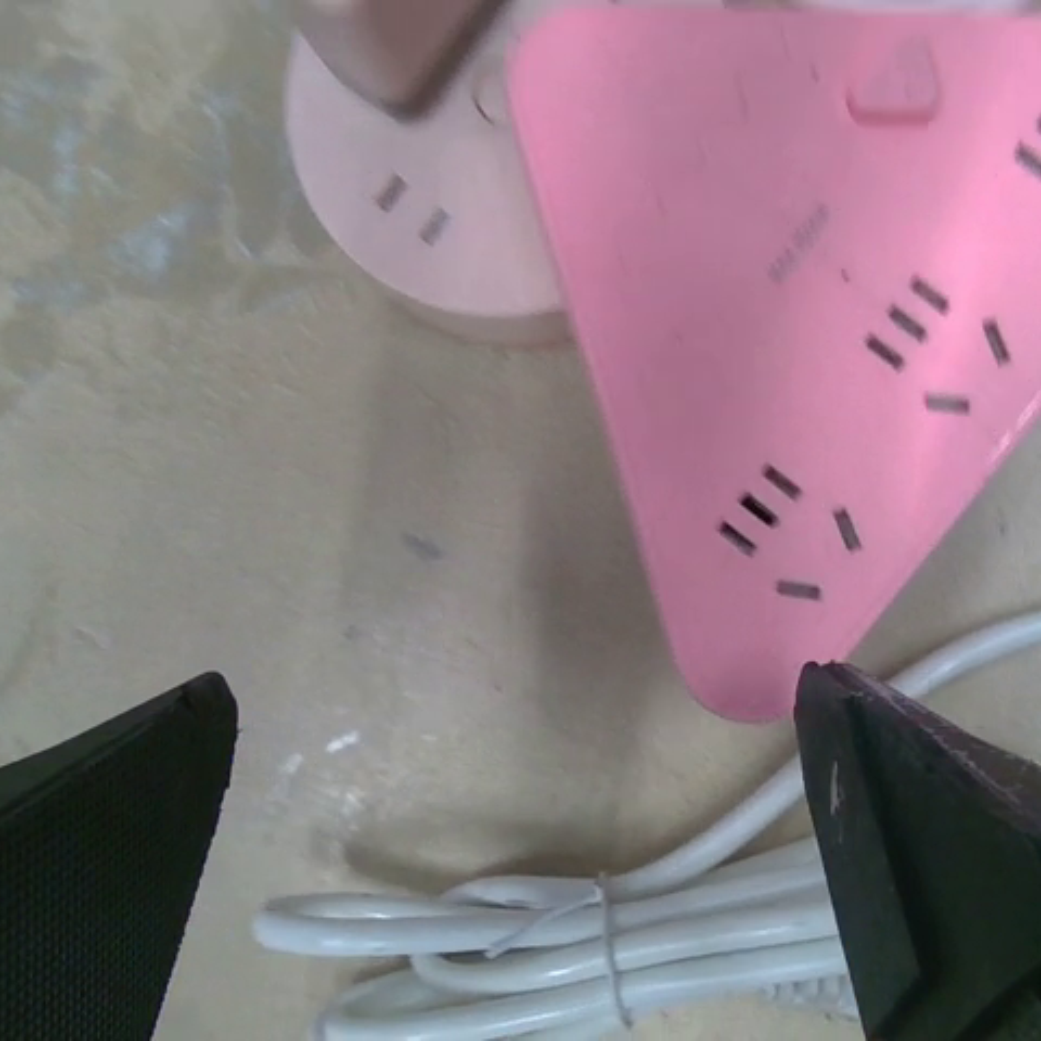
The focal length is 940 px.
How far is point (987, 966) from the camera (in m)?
0.09
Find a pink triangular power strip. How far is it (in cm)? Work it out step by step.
Location: (866, 222)
Edges: (510, 71), (998, 461)
Apparent size = sqrt((998 - 510)**2 + (461 - 71)**2) = 625 px
Real size ~ 11.1 cm
Depth = focal length * real size / apparent size = 940 * 11.1 / 625 = 16.7 cm
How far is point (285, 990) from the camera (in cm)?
23.4
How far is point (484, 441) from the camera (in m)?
0.23
